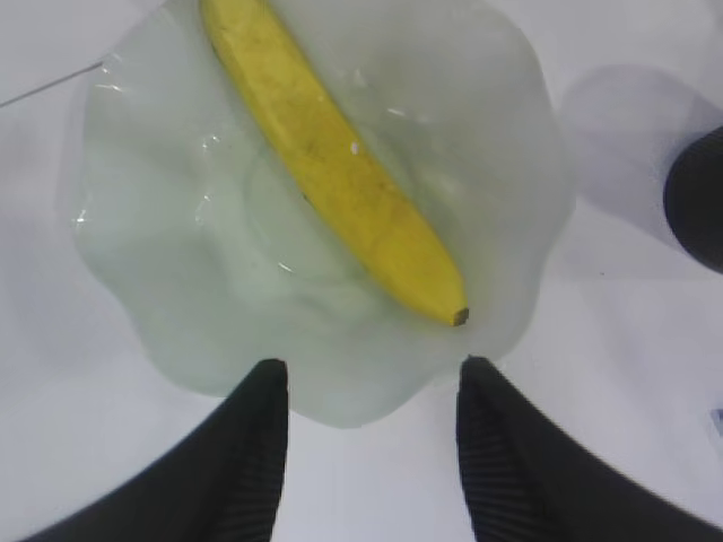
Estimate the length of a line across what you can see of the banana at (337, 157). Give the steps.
Actual size ≈ 3.7 cm
Edges: (298, 186), (359, 141)
Apparent size = √((359 − 298)² + (186 − 141)²) = 76 px
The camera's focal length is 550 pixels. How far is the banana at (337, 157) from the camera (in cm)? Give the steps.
Distance from the camera = focal length × actual size ÷ apparent size = 550 × 3.7 ÷ 76 = 26.8 cm
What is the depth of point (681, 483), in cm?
27.6
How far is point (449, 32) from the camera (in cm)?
26.6
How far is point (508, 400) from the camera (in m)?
0.098
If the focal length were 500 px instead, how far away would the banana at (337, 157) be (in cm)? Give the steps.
Distance from the camera = focal length × actual size ÷ apparent size = 500 × 3.7 ÷ 76 = 24.3 cm
